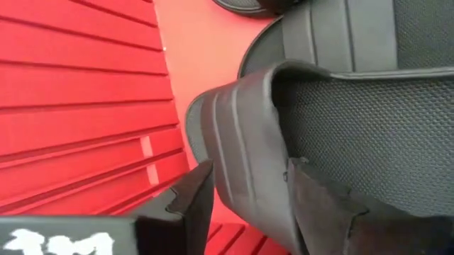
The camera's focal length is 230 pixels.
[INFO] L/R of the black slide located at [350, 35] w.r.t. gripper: right
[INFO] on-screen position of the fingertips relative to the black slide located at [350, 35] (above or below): below
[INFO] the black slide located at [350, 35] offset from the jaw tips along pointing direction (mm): 72
